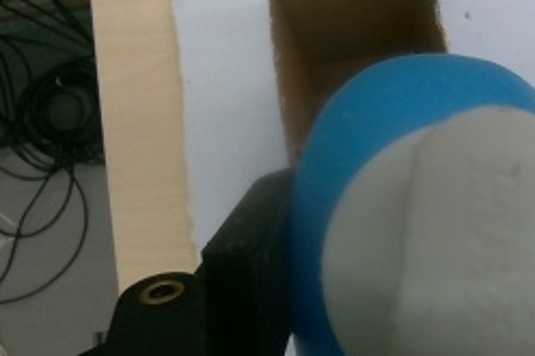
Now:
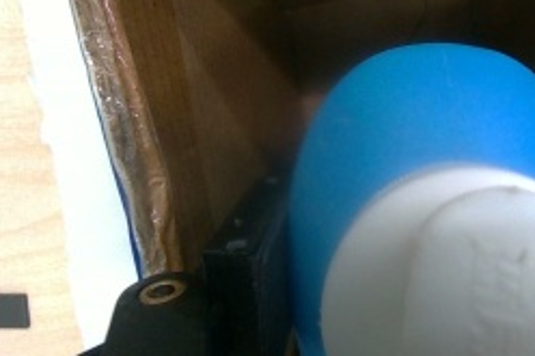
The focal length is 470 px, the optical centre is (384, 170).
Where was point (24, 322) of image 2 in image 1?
hidden
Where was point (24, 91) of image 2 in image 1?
[179, 212]
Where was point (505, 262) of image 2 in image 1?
moved
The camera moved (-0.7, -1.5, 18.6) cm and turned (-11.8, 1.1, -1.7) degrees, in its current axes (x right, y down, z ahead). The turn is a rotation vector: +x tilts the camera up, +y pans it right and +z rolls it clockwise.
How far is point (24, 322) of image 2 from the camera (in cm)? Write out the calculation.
Match in image 1: hidden, so can't triangulate
Estimated depth: about 27.5 cm
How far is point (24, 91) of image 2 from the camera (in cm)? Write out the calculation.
Match in image 1: (179, 212)
Lens distortion: small
With the camera's turn undone = (179, 212) rotated by (11.8, -1.1, 1.7) degrees = (168, 108)
Disparity in x = 168 - 24 = 144 px
Pixels from centre = 168 - 384 = -216 px
Depth = (focal length * move right - pixels from centre * move ahead) / disparity = (470 * (-0.7) - (-216) * 18.6) / 144 = (-329 - (-4017.6)) / 144 = 3688.6 / 144 = 25.6 cm
